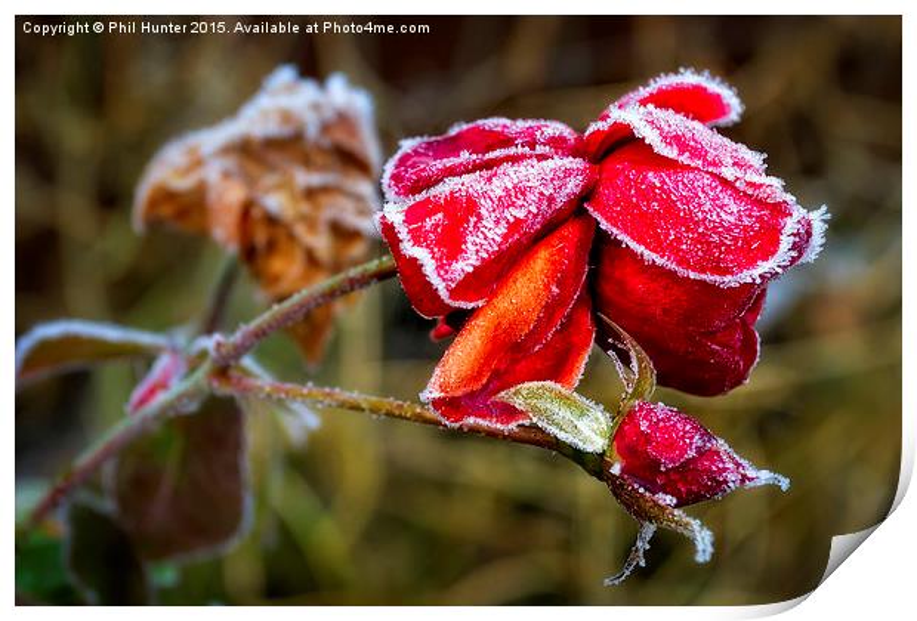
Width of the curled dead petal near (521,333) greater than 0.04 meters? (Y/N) N
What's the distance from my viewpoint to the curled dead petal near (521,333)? approx. 0.274 meters
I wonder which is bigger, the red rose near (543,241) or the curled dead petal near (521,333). the red rose
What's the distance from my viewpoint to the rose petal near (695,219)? approx. 0.270 meters
